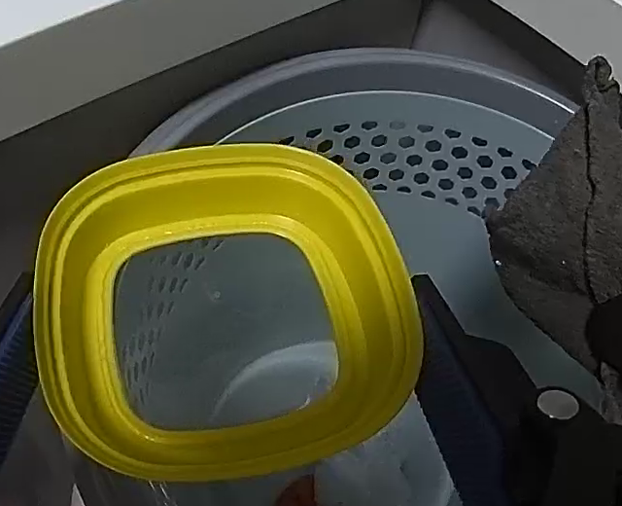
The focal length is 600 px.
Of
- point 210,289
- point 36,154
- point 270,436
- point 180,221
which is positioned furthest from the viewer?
point 210,289

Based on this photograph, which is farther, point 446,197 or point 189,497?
point 189,497

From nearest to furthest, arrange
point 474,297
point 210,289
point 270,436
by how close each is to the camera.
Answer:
point 270,436 < point 210,289 < point 474,297

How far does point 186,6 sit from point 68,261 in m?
0.114

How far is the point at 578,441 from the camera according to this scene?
0.076 meters

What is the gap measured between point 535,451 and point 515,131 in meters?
0.234

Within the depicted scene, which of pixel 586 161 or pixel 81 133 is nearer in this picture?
pixel 586 161

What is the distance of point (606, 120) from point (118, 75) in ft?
0.508

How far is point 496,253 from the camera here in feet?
0.535

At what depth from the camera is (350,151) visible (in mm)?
305

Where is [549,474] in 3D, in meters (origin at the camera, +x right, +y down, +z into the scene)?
(0.032, 0.031, 0.072)

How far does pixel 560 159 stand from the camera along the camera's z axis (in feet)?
0.469

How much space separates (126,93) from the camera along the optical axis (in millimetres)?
211

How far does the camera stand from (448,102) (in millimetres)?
282

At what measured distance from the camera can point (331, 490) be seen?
0.376m

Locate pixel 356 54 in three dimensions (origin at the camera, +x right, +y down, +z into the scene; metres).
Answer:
(0.022, -0.090, 0.263)

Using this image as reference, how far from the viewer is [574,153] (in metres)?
0.142

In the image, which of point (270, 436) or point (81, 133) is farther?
point (81, 133)

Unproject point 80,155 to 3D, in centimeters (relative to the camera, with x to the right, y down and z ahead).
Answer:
(-8.9, -3.6, 21.5)

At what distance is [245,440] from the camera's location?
110 mm

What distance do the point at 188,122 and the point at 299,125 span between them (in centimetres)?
6.5

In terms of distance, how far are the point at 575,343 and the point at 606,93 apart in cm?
6.8

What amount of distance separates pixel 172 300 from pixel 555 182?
19.1 cm
